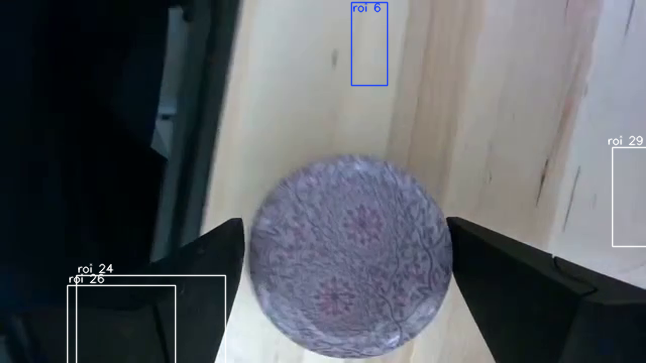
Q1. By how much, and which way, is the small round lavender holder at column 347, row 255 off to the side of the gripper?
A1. The TCP must translate sideways to align with the small round lavender holder at column 347, row 255, by 0.3 cm left.

